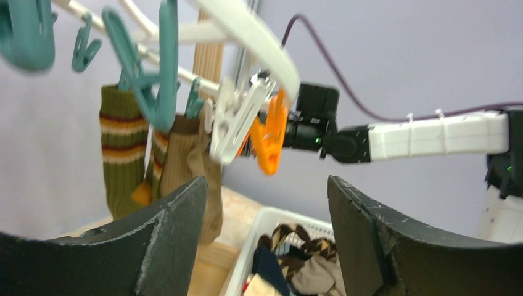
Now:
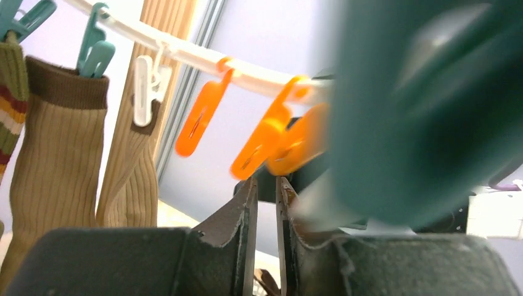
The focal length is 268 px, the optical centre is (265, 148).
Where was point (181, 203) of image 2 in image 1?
[241, 190]
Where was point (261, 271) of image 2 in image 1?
[296, 225]
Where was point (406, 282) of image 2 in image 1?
on the gripper
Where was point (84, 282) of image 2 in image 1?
on the gripper
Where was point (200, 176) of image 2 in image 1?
[253, 167]
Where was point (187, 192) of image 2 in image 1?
[244, 180]
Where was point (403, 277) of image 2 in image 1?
on the gripper
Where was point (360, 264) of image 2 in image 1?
on the gripper
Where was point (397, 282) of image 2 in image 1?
on the gripper
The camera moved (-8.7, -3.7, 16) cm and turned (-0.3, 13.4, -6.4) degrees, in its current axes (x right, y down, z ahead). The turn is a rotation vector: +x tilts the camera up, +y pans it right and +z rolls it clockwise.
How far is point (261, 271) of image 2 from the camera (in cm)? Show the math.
Match in image 1: (296, 225)
Lens distortion: small
Without the rotation = (296, 225) rotated by (0.3, -13.4, 6.4) degrees = (224, 223)
Shift in y = 223 − 271 = -48 px
Pixels from centre = 223 − 148 = 75 px
Depth = (focal length × move down − pixels from centre × move ahead) / shift = (268 × (-3.7) − 75 × 16) / (-48) = (-991.6 − 1200) / (-48) = -2191.6 / (-48) = 45.7 cm
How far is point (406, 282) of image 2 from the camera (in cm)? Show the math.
Match in image 1: it moves with the camera, so can't triangulate
Depth by eye ≈ 3.0 cm
